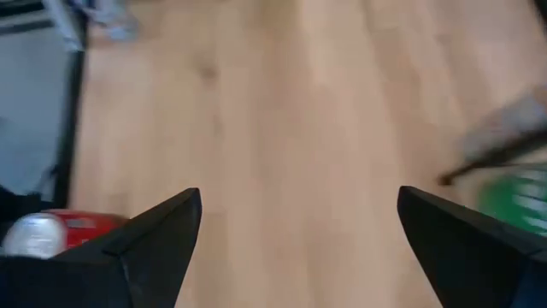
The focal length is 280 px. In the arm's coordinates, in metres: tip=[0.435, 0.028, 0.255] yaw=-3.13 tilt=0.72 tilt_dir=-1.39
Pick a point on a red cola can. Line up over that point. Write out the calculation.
Red cola can: at (49, 231)
Spot straight below the gripper: (311, 237)
Error right in the picture ≈ -0.243 m
Error up in the picture ≈ -0.002 m
Picture right, in the arm's axes = (cos(yaw), sin(yaw)) = (cos(-3.13), sin(-3.13)) = (-1.000, -0.012)
Picture up, in the arm's axes = (-sin(yaw), cos(yaw)) = (0.012, -1.000)
Move = error right × picture right + error up × picture up = -0.243 × (-1.000, -0.012) + (-0.002) × (0.012, -1.000) = (0.243, 0.005) m
Target = tip + move = (0.435, 0.028) + (0.243, 0.005) = (0.678, 0.033) m
Distance to move = √(0.243² + 0.005²) = 0.243 m
Lined up before moving (within 0.02 m)? 0.243 ≥ 0.02, so no
